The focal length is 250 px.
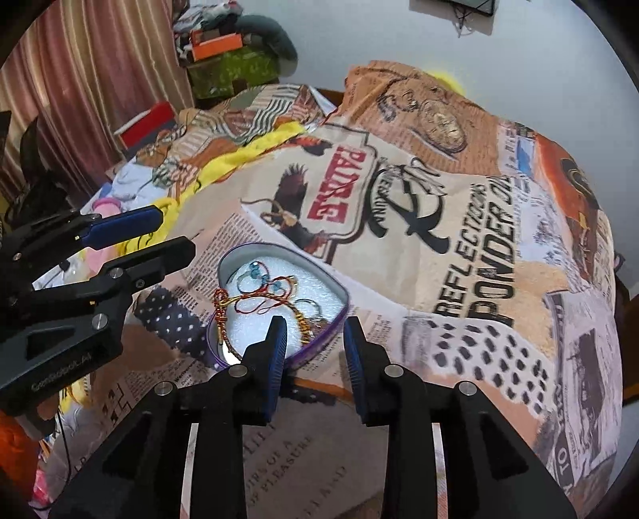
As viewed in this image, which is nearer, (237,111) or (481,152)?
(481,152)

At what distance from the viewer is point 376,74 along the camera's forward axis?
1.379ft

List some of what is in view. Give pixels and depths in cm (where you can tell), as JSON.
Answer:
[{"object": "red-and-gold braided bracelet", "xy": [260, 300]}, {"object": "purple heart-shaped tin", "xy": [320, 343], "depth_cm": 15.6}]

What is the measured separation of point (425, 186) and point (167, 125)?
1.08 m

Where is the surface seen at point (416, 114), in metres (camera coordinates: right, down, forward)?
(0.217, -0.307, 0.406)

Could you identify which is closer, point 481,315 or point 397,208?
point 481,315

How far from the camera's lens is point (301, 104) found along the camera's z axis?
0.79 m

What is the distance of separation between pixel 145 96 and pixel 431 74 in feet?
5.62

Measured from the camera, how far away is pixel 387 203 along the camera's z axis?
24.1cm

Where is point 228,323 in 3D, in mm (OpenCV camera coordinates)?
(-58, 42, 163)

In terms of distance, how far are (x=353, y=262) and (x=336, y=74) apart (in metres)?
1.51

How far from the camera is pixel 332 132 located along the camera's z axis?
0.41 metres

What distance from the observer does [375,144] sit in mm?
411

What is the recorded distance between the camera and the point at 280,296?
0.18m

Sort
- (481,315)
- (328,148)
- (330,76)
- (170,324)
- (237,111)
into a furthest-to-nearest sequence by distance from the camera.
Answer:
(330,76) → (237,111) → (328,148) → (170,324) → (481,315)

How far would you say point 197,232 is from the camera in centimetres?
24.0

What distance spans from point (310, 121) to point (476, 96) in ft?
2.99

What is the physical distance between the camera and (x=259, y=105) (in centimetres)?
81.9
